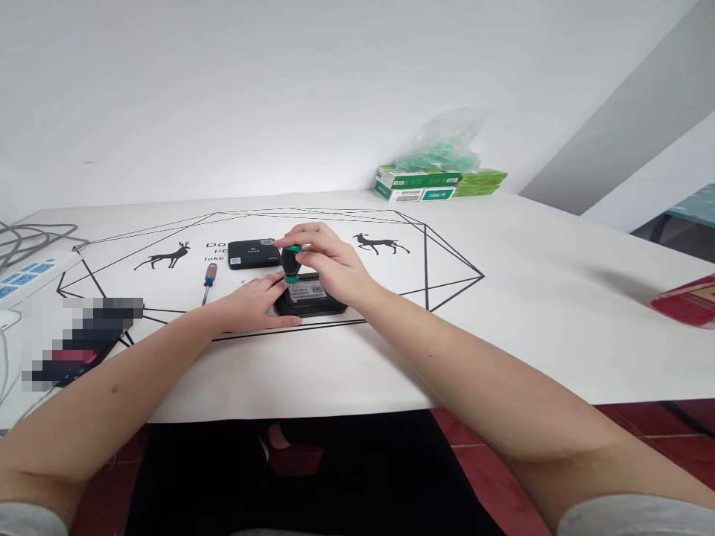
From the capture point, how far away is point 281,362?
0.957ft

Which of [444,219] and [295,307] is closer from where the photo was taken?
[295,307]

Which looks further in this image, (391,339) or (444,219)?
(444,219)

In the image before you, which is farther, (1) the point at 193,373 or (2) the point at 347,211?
(2) the point at 347,211

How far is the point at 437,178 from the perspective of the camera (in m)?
0.804

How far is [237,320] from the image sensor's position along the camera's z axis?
27.9 cm

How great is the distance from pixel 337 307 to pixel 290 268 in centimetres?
12.9

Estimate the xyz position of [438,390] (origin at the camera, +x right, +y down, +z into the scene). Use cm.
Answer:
(7.5, 16.7, 29.4)

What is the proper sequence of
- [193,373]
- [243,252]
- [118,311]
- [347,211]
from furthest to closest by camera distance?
[347,211] > [243,252] > [118,311] > [193,373]

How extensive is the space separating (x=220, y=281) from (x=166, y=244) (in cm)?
23.3

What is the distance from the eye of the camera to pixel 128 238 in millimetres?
441

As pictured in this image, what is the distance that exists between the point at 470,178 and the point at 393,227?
0.360 m

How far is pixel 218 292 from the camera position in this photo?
1.189ft

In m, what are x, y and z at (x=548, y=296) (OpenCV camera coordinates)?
(0.263, 0.057, 0.489)

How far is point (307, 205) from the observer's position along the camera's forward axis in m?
0.718

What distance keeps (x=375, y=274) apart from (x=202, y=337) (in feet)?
1.120

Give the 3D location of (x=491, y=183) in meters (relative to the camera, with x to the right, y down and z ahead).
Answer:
(0.364, -0.336, 0.902)

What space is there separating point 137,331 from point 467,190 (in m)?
0.986

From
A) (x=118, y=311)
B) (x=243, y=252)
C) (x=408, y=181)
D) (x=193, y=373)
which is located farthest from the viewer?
(x=408, y=181)

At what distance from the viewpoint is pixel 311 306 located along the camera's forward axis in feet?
1.204

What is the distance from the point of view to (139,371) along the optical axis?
182 mm

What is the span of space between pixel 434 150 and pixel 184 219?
77.3 centimetres

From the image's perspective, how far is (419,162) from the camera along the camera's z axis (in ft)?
2.591
